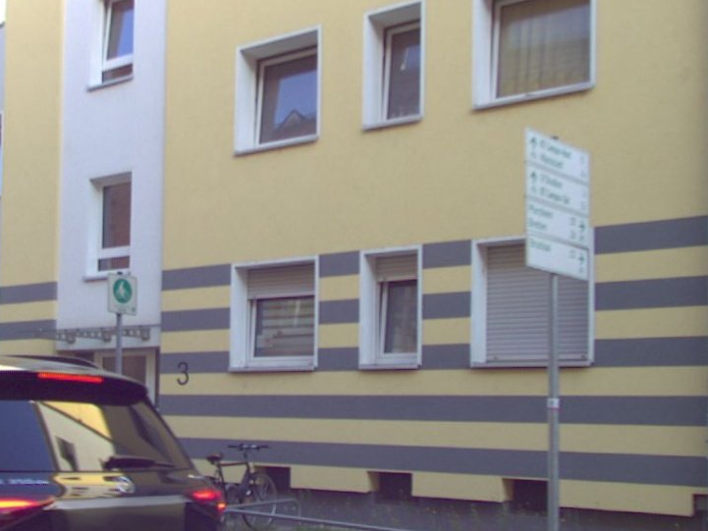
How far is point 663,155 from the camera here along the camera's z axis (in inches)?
407

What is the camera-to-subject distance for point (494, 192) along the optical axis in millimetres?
11108

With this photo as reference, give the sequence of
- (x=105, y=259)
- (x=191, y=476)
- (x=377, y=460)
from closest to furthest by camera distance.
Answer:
(x=191, y=476)
(x=377, y=460)
(x=105, y=259)

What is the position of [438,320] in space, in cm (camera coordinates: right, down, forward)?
(90, 60, 1118)

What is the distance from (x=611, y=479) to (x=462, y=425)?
5.39ft

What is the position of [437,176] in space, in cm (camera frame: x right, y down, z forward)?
(88, -95, 1146)

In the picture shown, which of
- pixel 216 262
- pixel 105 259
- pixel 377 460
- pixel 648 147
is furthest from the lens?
pixel 105 259

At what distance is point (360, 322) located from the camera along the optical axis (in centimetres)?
1159

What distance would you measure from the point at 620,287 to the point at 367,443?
125 inches

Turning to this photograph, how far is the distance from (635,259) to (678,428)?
1.64 meters

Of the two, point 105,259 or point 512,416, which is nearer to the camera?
point 512,416

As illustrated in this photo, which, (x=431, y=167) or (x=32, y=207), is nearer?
(x=431, y=167)

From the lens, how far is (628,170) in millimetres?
10680

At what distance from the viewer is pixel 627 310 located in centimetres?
1029

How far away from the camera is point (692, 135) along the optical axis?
10277mm

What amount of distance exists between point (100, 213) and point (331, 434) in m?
5.13

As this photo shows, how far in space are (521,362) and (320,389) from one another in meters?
2.34

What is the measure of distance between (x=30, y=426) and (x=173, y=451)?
32.6 inches

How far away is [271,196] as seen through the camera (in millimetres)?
12473

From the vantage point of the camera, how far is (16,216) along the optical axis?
14.8 meters

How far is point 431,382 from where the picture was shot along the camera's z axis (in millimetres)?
11118

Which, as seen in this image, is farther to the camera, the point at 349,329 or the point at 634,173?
the point at 349,329

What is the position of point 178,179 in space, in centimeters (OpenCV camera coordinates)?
(-239, -114, 1327)
